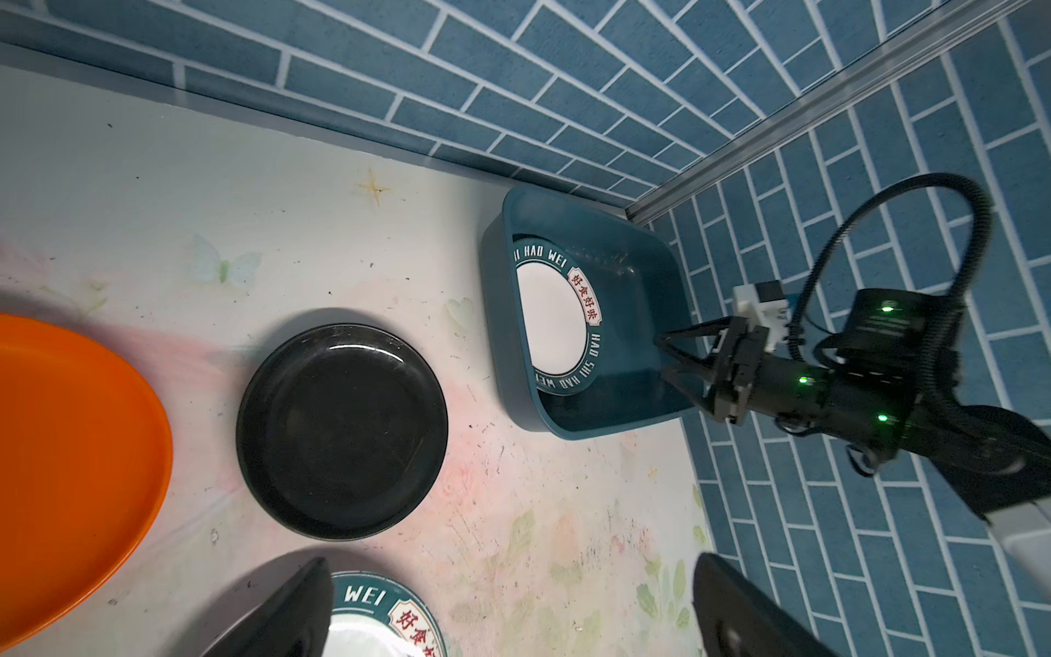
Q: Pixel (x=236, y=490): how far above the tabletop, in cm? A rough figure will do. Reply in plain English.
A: Its height is 0 centimeters.
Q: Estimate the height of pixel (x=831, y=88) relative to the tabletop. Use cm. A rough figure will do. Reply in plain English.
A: Its height is 28 centimeters.
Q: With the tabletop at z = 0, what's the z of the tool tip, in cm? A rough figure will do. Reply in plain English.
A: The drop is 23 centimeters.
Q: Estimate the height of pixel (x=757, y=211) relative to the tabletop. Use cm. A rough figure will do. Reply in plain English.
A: It's 17 centimeters up.
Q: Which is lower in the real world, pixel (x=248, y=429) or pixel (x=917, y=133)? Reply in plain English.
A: It's pixel (x=248, y=429).
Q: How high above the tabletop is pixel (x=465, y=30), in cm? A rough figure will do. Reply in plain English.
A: Its height is 13 centimeters.
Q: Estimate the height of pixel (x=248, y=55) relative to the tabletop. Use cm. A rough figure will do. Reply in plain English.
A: Its height is 4 centimeters.
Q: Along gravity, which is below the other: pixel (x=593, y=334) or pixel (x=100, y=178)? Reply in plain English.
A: It's pixel (x=100, y=178).
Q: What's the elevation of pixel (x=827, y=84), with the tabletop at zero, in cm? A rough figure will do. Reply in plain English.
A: It's 28 centimeters up.
